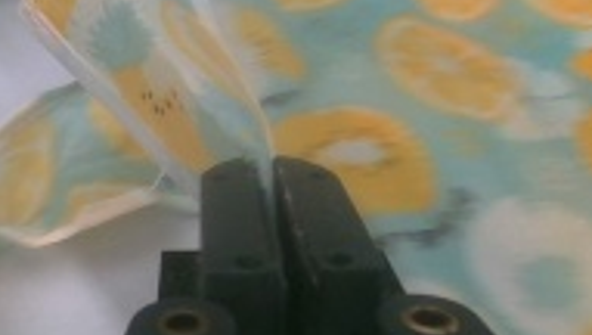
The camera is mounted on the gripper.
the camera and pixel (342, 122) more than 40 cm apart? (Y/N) N.
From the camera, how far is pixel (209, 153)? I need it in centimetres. About 12 cm.
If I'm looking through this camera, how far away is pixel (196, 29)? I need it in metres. Maybe 0.13 m.
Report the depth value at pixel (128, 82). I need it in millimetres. I'd say 122 mm.
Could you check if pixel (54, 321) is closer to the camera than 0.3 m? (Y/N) Y.
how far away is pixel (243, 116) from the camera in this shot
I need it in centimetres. Around 12 cm.
